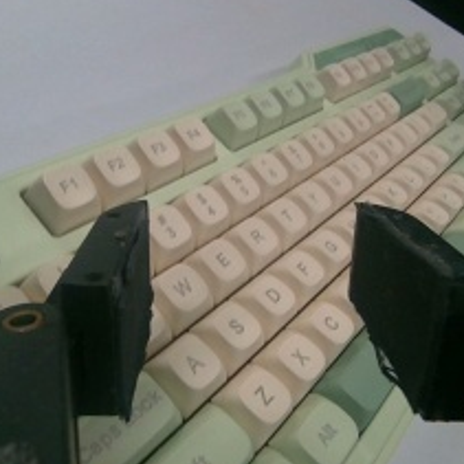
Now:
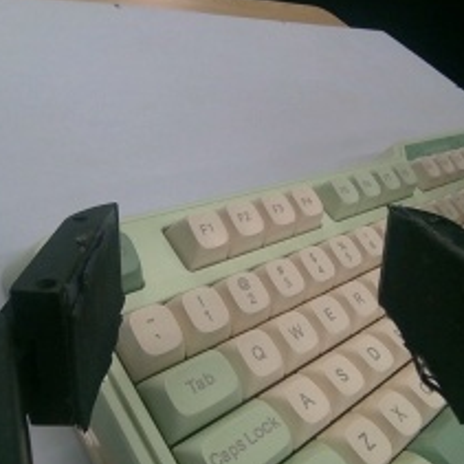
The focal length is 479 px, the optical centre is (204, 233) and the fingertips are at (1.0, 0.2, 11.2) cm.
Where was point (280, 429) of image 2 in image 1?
[162, 404]
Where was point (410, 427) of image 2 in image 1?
[312, 370]
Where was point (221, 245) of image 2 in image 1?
[87, 202]
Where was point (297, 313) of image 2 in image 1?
[184, 265]
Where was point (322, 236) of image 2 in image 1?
[214, 171]
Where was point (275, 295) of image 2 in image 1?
[157, 250]
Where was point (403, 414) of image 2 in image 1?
[305, 357]
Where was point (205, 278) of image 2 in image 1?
[73, 242]
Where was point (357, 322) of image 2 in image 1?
[255, 263]
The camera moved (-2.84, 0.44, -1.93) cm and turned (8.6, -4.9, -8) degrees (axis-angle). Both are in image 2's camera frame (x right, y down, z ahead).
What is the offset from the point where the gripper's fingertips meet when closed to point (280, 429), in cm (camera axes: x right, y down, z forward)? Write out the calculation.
Match in image 1: (162, 404)
Lens distortion: small
Without the rotation = (162, 404) rotated by (-8.6, 4.9, 8) degrees = (172, 483)
Parallax in x = 172 - 280 = -108 px
Pixels from centre = 172 - 204 = -32 px
Depth = (focal length * move right - pixels from centre * move ahead) / parallax = (479 * (-2.84) - (-32) * (-1.93)) / (-108) = (-1360.36 - 61.76) / (-108) = -1422.12 / (-108) = 13.2 cm
Right of the camera = (x - centre x) * depth / focal length = (280 - 204) * 13.2 / 479 = 2.1 cm
Down from the camera = (y - centre y) * depth / focal length = (429 - 233) * 13.2 / 479 = 5.4 cm
Offset = (right, down, depth) - fingertips = (2.1, 5.4, 13.2) - (1.0, 0.2, 11.2) = (1.1, 5.2, 2.0) cm
Would the fingertips close on that exact spot? no
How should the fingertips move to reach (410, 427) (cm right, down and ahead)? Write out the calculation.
Match in image 1: (312, 370)
Lens distortion: small
Without the rotation = (312, 370) rotated by (-8.6, 4.9, 8) degrees = (337, 474)
Parallax in x = 337 - 410 = -73 px
Pixels from centre = 337 - 204 = 133 px
Depth = (focal length * move right - pixels from centre * move ahead) / parallax = (479 * (-2.84) - 133 * (-1.93)) / (-73) = (-1360.36 - (-256.69)) / (-73) = -1103.67 / (-73) = 15.1 cm
Right of the camera = (x - centre x) * depth / focal length = (410 - 204) * 15.1 / 479 = 6.5 cm
Down from the camera = (y - centre y) * depth / focal length = (427 - 233) * 15.1 / 479 = 6.1 cm
Offset = (right, down, depth) - fingertips = (6.5, 6.1, 15.1) - (1.0, 0.2, 11.2) = (5.5, 5.9, 3.9) cm
Would the fingertips close on that exact spot? no
